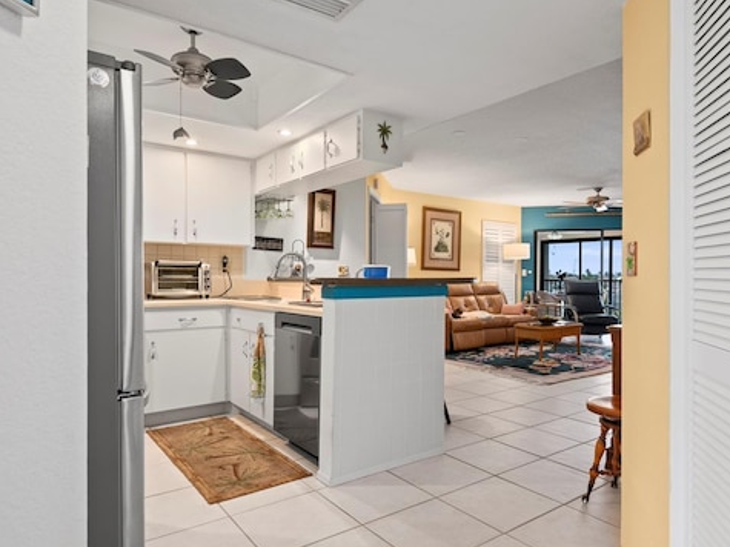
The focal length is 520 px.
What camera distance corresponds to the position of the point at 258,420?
3.90 m

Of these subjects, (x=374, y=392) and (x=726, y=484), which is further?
(x=374, y=392)

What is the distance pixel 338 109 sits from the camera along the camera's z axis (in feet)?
12.4

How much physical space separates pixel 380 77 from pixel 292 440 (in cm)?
236

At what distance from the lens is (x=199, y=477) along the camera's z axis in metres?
3.05

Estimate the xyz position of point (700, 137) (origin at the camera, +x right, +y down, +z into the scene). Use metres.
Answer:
(1.03, -0.42, 1.50)

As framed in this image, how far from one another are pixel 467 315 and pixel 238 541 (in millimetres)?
5960

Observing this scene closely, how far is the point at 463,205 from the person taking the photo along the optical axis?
991 centimetres

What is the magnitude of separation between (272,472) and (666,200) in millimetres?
2526

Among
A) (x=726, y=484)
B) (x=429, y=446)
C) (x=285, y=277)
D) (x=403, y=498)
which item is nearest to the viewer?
(x=726, y=484)

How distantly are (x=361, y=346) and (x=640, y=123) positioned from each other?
1.84 metres

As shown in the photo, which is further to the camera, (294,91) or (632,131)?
(294,91)

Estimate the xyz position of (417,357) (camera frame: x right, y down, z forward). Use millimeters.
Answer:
(334, 524, 3237)

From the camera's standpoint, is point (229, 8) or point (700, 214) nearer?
point (700, 214)

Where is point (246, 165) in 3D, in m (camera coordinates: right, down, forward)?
(-1.13, -1.05, 5.08)

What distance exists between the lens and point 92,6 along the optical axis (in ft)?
9.51

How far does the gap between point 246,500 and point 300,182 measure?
2692mm

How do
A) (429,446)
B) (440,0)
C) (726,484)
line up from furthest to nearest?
(429,446)
(440,0)
(726,484)

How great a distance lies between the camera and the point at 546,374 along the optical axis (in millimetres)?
5839

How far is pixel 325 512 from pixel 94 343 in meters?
1.58

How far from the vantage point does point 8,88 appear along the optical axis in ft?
2.64

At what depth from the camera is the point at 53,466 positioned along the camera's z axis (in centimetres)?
87

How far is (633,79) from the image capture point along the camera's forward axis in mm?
1964
